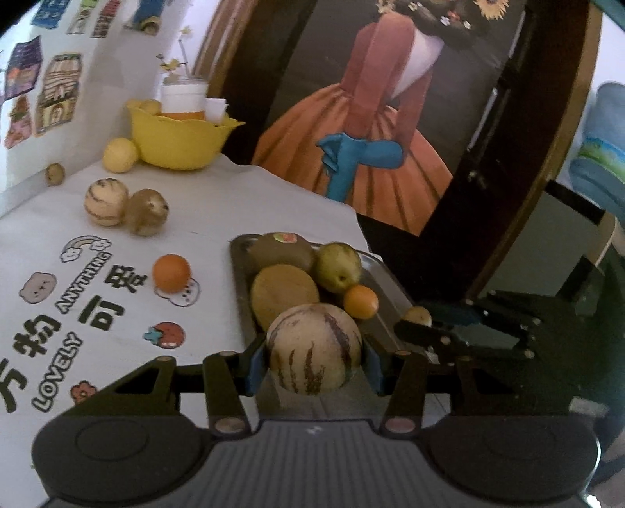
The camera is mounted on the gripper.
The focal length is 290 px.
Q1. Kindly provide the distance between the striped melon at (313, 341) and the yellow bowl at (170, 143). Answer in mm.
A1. In the real scene, the striped melon at (313, 341) and the yellow bowl at (170, 143) are separated by 403 mm, point to point.

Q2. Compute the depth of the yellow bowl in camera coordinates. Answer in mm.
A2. Seen from the camera, the yellow bowl lies at a depth of 376 mm.

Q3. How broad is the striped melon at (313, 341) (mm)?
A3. Measured across, the striped melon at (313, 341) comes to 45 mm.

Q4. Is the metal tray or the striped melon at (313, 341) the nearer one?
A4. Checking the metal tray against the striped melon at (313, 341), the one with less depth is the striped melon.

